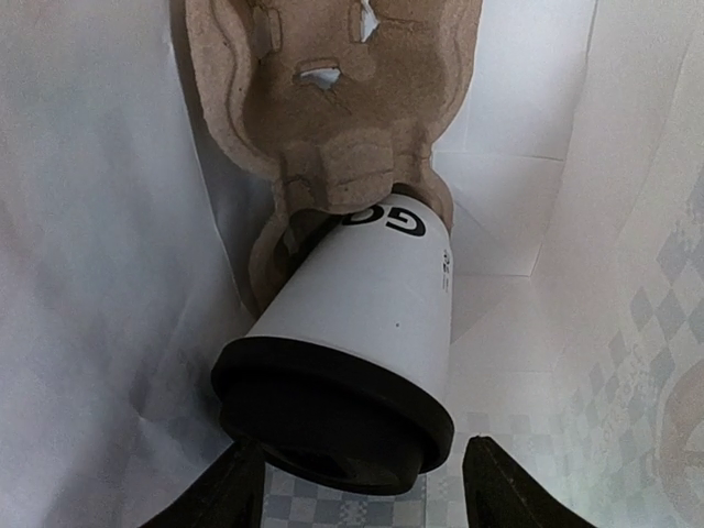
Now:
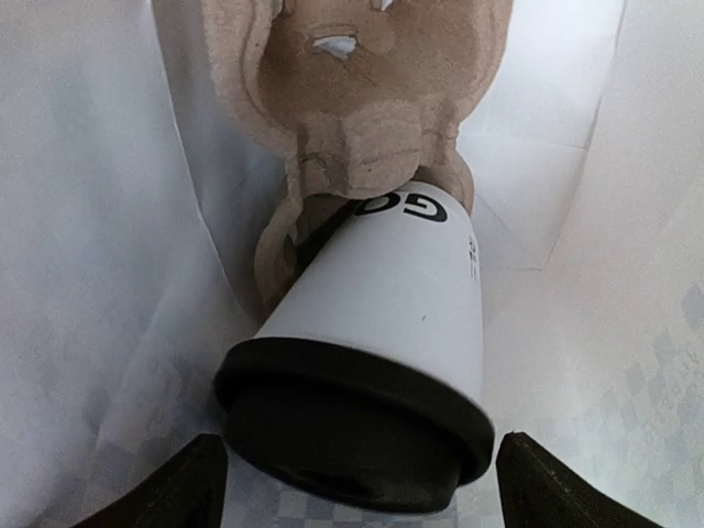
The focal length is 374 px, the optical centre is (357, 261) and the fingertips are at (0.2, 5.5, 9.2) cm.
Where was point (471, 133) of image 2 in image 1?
[450, 150]
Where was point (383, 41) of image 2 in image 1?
[365, 70]
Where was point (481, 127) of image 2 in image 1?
[460, 144]
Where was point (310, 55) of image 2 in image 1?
[297, 87]
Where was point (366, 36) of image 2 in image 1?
[349, 67]
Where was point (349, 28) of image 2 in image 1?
[331, 60]
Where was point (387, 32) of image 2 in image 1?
[368, 62]
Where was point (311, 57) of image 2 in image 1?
[298, 89]
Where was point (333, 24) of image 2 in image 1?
[317, 59]
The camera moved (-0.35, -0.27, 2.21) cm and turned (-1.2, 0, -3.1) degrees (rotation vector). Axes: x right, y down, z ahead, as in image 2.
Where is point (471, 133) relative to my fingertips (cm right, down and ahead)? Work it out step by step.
Match in image 1: (450, 150)
Lens distortion: too large to triangulate
Depth ≈ 20.5 cm
Right of the camera ≈ 6.7 cm
Down from the camera ≈ -7.6 cm
From the fingertips = (right, down, depth) - fingertips = (6.7, -7.6, 20.5) - (0.2, 5.5, 9.2) = (6.5, -13.1, 11.3) cm
Is that point where the fingertips would close? no
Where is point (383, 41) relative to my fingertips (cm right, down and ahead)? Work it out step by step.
Match in image 1: (365, 70)
Lens distortion: too large to triangulate
Depth ≈ 13.6 cm
Right of the camera ≈ 1.1 cm
Down from the camera ≈ -9.1 cm
From the fingertips = (right, down, depth) - fingertips = (1.1, -9.1, 13.6) - (0.2, 5.5, 9.2) = (0.9, -14.6, 4.4) cm
Is that point where the fingertips would close? no
